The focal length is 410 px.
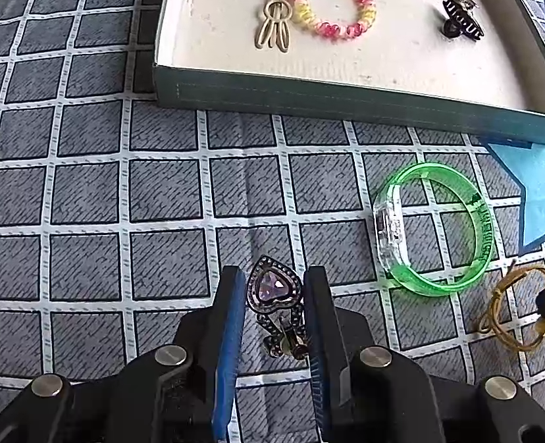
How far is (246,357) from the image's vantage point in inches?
7.19

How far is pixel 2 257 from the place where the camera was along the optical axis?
6.93 inches

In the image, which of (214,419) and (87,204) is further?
(87,204)

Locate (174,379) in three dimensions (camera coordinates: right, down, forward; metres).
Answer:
(-0.019, 0.031, 0.073)

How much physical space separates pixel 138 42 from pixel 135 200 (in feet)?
0.354

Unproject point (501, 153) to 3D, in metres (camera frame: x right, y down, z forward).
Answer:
(0.160, -0.044, 0.249)

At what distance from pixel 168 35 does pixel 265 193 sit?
110 mm

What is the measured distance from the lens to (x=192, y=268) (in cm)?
19.3

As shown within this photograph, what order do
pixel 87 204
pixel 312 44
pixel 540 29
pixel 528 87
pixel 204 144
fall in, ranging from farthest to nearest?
pixel 540 29 > pixel 528 87 > pixel 312 44 > pixel 204 144 > pixel 87 204

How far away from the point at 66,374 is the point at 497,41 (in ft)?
1.265

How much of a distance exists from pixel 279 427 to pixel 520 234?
0.615 feet

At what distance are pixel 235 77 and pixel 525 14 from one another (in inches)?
10.65

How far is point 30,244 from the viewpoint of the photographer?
0.593 feet

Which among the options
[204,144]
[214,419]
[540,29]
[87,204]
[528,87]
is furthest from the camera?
[540,29]

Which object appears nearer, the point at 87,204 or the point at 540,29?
the point at 87,204

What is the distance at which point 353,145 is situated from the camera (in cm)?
22.8

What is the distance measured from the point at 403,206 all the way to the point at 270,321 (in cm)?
12.7

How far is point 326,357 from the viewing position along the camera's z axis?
0.079m

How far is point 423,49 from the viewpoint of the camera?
26.2 centimetres

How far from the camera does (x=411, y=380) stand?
0.227 ft

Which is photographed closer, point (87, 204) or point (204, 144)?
point (87, 204)

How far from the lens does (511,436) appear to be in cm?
5.1

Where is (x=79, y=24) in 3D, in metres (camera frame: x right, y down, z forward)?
(-0.131, -0.129, 0.227)
